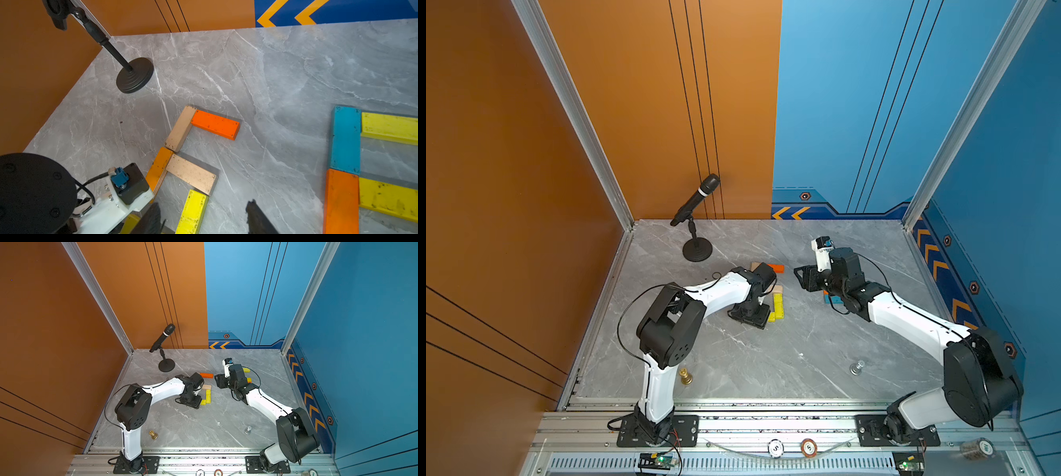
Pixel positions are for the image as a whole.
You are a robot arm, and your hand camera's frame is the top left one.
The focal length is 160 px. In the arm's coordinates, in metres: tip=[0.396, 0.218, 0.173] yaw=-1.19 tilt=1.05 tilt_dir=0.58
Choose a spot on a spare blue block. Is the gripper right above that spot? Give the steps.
Spare blue block: pixel (345, 139)
Where the gripper would land: (241, 220)
Error right in the picture ≈ 0.149 m
Error up in the picture ≈ 0.087 m
Picture right, in the arm's axes = (cos(yaw), sin(yaw)) = (cos(-1.19), sin(-1.19)) = (0.372, -0.928)
Picture up, in the arm's axes = (-sin(yaw), cos(yaw)) = (0.928, 0.372)
Move = error right × picture right + error up × picture up = 0.149 × (0.372, -0.928) + 0.087 × (0.928, 0.372) = (0.136, -0.106) m
New position = tip + move = (0.396, 0.218) + (0.136, -0.106) = (0.532, 0.112) m
Length of the move = √(0.136² + (-0.106)²) = 0.172 m
Lined up (within 0.02 m)? 0.172 ≥ 0.02, so no
